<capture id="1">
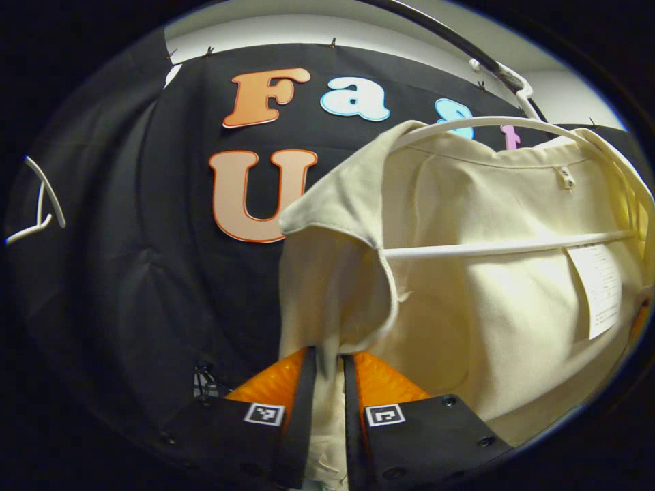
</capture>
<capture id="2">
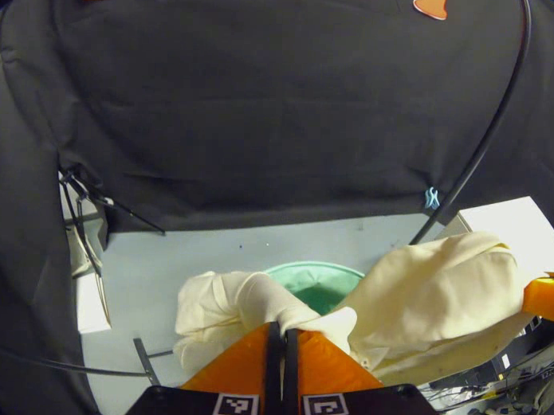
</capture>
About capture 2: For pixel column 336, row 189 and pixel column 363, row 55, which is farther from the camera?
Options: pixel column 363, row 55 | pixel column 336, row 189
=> pixel column 336, row 189
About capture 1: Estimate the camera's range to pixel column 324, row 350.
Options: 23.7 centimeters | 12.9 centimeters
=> 12.9 centimeters
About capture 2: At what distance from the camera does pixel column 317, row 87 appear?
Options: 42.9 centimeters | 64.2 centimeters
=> 64.2 centimeters
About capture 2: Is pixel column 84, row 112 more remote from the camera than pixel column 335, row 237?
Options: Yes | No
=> No
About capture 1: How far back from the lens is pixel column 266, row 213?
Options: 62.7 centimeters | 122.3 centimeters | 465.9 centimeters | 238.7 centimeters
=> 62.7 centimeters
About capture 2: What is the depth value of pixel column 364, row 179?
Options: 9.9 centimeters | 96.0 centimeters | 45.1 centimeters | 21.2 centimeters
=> 96.0 centimeters
